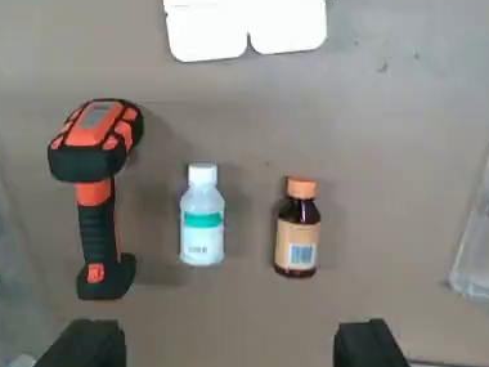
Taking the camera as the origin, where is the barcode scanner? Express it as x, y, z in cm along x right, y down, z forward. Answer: (-14.8, -2.2, 43.2)
